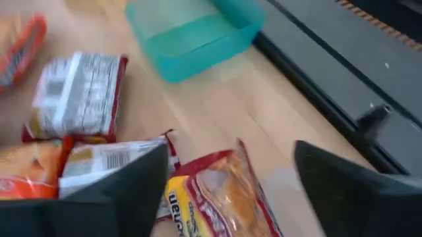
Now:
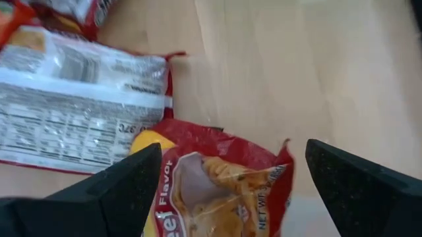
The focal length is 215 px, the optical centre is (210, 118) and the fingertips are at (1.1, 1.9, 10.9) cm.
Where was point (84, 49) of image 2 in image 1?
[118, 146]
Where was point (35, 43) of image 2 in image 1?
[86, 155]
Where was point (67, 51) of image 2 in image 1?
[108, 151]
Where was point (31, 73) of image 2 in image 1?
[88, 173]
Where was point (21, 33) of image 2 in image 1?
[74, 152]
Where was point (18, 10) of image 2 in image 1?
[64, 142]
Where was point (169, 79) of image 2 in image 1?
[171, 146]
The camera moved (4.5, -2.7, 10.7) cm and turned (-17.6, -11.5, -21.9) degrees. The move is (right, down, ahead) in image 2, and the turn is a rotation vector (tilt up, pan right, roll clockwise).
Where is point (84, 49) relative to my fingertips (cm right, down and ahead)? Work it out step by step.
In image 1: (118, 146)
Lens distortion: small
Corrected for the turn = (118, 146) rotated by (17.6, 11.5, 21.9) degrees = (172, 54)
Shift in x = 172 - 84 = 88 px
Pixels from centre = 172 - 210 = -38 px
Depth = (focal length * move right - pixels from centre * move ahead) / shift = (215 * 4.5 - (-38) * 10.7) / 88 = (967.5 - (-406.6)) / 88 = 1374.1 / 88 = 15.6 cm
Right of the camera ≈ -9.2 cm
Down from the camera ≈ -5.2 cm
Offset = (right, down, depth) - fingertips = (-9.2, -5.2, 15.6) - (1.1, 1.9, 10.9) = (-10.3, -7.1, 4.7) cm
Between the fingers? no
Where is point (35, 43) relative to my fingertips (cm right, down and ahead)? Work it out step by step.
In image 1: (86, 155)
Lens distortion: small
Corrected for the turn = (86, 155) rotated by (17.6, 11.5, 21.9) degrees = (143, 51)
Shift in x = 143 - 35 = 108 px
Pixels from centre = 143 - 210 = -67 px
Depth = (focal length * move right - pixels from centre * move ahead) / shift = (215 * 4.5 - (-67) * 10.7) / 108 = (967.5 - (-716.9)) / 108 = 1684.4 / 108 = 15.6 cm
Right of the camera ≈ -12.9 cm
Down from the camera ≈ -5.5 cm
Offset = (right, down, depth) - fingertips = (-12.9, -5.5, 15.6) - (1.1, 1.9, 10.9) = (-14.0, -7.4, 4.7) cm
Between the fingers? no
